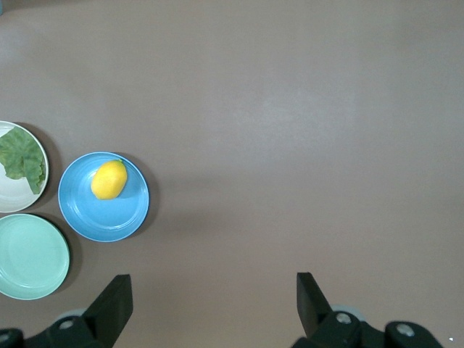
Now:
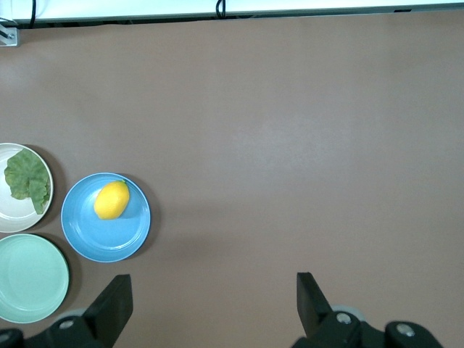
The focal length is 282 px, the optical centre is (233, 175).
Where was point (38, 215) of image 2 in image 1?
[35, 195]
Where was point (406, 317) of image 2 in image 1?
[402, 294]
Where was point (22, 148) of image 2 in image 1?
[14, 126]
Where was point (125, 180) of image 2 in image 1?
[122, 160]
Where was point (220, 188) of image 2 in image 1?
[219, 168]
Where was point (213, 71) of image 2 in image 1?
[212, 44]
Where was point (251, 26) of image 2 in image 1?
out of view
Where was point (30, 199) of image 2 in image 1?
[25, 178]
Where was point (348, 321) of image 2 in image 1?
on the gripper
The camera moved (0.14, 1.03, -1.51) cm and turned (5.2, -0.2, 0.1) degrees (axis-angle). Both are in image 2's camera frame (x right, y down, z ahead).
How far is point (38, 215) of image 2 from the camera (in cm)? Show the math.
In image 1: (35, 195)
Lens distortion: small
Without the rotation = (35, 195) rotated by (-5.2, 0.2, -0.1) degrees = (34, 221)
Disparity in y = 221 - 215 = 6 px, too small to triangulate
Depth by eye: about 62.4 cm
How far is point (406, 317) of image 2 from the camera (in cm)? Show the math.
In image 1: (402, 294)
Lens distortion: small
Without the rotation = (402, 294) rotated by (-5.2, 0.2, -0.1) degrees = (411, 325)
Disparity in y = 325 - 317 = 8 px, too small to triangulate
Depth by eye: about 62.5 cm
